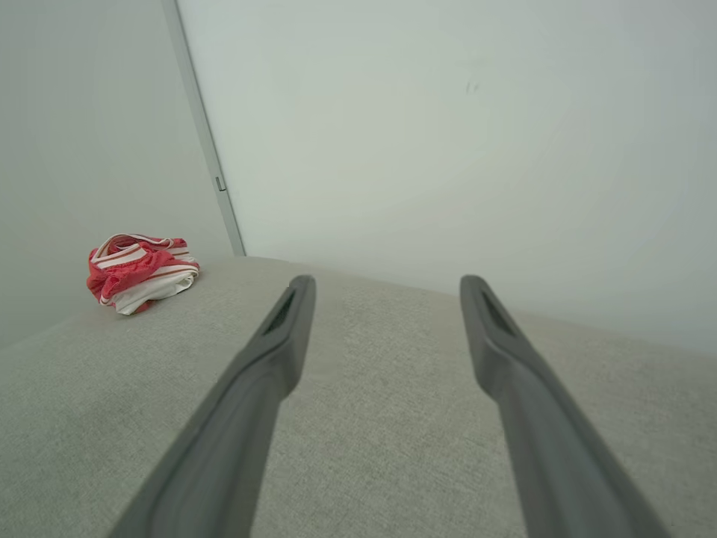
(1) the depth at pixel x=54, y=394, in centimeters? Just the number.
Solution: 37.4
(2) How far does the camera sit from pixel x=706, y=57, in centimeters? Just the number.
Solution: 34.3
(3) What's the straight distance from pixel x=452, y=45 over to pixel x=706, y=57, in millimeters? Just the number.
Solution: 299
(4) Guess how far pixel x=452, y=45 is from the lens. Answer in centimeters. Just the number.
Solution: 50.2
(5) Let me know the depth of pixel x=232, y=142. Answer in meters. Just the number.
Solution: 0.893
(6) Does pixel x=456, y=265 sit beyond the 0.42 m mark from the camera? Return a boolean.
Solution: true
